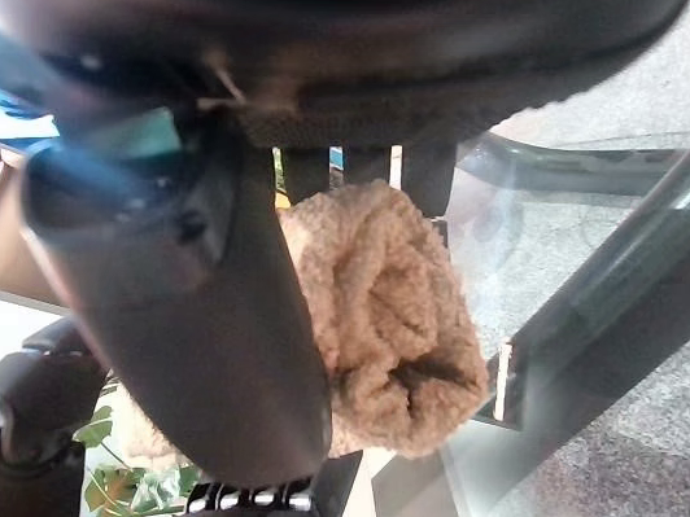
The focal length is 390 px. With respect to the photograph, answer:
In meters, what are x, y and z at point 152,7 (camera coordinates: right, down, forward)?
(-0.021, -0.028, 0.043)

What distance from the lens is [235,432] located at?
0.263ft

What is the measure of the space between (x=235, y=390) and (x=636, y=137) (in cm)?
77.4

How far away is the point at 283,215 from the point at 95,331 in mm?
45

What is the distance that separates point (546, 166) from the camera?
0.650m

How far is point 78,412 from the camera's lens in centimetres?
14.2

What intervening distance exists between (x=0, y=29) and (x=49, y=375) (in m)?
0.133

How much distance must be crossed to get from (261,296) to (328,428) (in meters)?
0.040

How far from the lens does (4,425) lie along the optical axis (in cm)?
12.6

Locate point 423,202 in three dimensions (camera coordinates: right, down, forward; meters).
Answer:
(0.022, -0.016, 0.113)

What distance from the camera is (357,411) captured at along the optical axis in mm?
86

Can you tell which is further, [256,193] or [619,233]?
[619,233]

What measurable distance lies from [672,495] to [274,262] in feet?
1.874

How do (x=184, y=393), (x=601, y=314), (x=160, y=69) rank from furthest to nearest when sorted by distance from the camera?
(x=601, y=314) → (x=184, y=393) → (x=160, y=69)

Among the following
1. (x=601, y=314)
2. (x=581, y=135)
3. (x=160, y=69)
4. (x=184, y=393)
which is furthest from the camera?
(x=581, y=135)

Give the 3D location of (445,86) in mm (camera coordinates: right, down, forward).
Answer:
(14, -24, 55)

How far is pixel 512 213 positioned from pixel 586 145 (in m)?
0.164

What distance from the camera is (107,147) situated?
0.055m

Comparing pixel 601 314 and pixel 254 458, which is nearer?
pixel 254 458

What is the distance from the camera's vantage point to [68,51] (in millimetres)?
47

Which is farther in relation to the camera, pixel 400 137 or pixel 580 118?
pixel 580 118

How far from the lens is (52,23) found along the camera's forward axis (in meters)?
0.044

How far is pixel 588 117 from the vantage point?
2.387 ft
